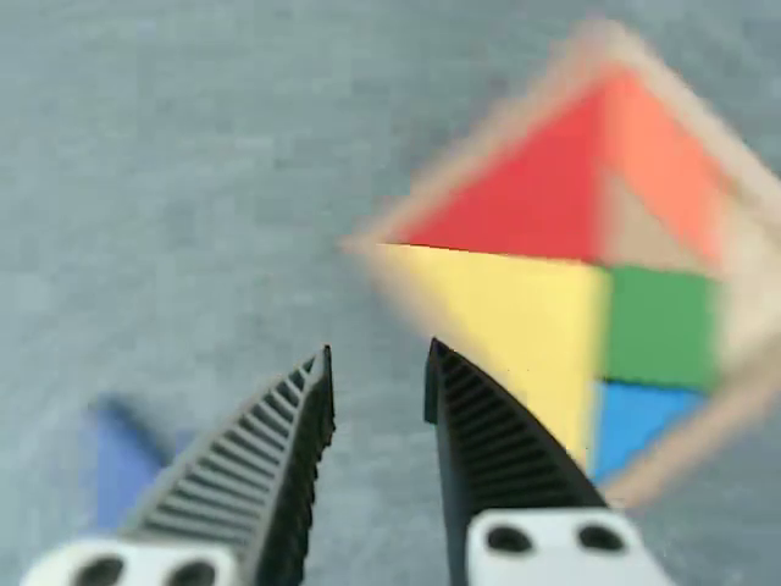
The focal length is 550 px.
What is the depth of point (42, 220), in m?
0.194
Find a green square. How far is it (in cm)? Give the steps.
Position in the image: (663, 311)
Opposite edges: (659, 385), (664, 273)
Size in the image = sqrt((664 - 659)**2 + (385 - 273)**2) = 112 px
Real size ~ 3.4 cm
Distance = focal length * real size / size in the image = 550 * 3.4 / 112 = 16.7 cm
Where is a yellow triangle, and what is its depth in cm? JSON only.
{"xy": [525, 316], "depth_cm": 17.1}
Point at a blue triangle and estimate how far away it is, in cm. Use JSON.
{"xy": [638, 412], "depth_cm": 17.2}
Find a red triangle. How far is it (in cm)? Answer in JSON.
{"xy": [530, 206], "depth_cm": 17.4}
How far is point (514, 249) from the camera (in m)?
0.172
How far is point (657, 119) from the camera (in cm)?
17.6
